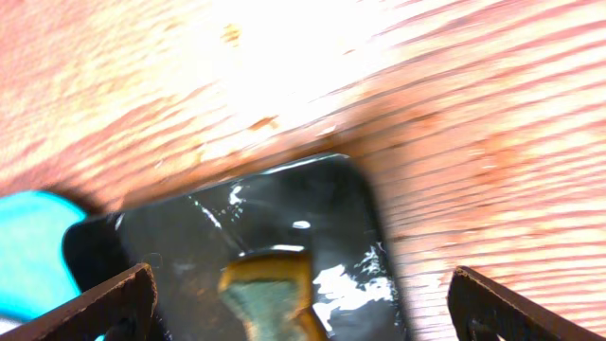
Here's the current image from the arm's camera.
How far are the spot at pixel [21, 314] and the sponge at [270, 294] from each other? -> 9.2 in
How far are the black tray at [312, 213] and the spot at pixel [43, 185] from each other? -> 7.8 in
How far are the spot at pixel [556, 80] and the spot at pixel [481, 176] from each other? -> 2.4 in
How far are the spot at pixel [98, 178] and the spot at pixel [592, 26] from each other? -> 11.9 in
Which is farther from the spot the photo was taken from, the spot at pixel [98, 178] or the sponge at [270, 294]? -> The spot at pixel [98, 178]
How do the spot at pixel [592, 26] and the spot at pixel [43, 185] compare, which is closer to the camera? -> The spot at pixel [592, 26]
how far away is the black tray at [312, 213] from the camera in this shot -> 7.6 in
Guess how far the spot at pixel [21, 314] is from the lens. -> 10.1 in
